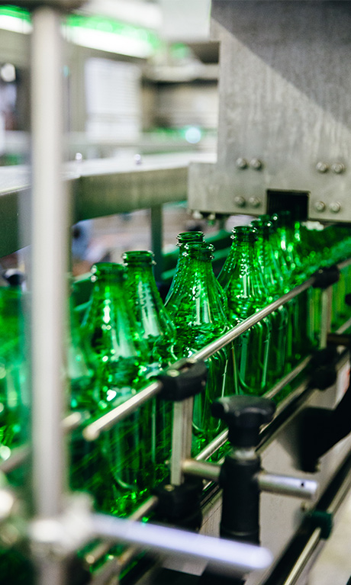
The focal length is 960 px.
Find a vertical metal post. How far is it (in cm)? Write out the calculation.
Pixel: (181, 438)
Edge pixels: (176, 484), (187, 398)
Span in pixels = sqrt((187 - 176)**2 + (484 - 398)**2) = 87 px
Real span ~ 8.2 cm
Depth = focal length * real span / span in pixels = 960 * 8.2 / 87 = 90.5 cm
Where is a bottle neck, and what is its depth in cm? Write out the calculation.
Pixel: (246, 278)
Edge pixels: (243, 317), (248, 239)
Span in pixels = sqrt((248 - 243)**2 + (317 - 239)**2) = 78 px
Real span ~ 10.2 cm
Depth = focal length * real span / span in pixels = 960 * 10.2 / 78 = 125.5 cm
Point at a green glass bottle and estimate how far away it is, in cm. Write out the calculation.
Pixel: (108, 390)
Edge pixels: (111, 262), (120, 514)
Span in pixels = sqrt((120 - 111)**2 + (514 - 262)**2) = 252 px
Real span ~ 24.2 cm
Depth = focal length * real span / span in pixels = 960 * 24.2 / 252 = 92.2 cm
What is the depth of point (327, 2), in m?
1.289
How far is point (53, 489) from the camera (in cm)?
52.6
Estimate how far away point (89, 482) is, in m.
0.859
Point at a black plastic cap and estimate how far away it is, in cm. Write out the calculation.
Pixel: (243, 417)
Edge pixels: (212, 412), (269, 421)
Span in pixels = sqrt((269 - 212)**2 + (421 - 412)**2) = 58 px
Real span ~ 5.0 cm
Depth = focal length * real span / span in pixels = 960 * 5.0 / 58 = 82.8 cm
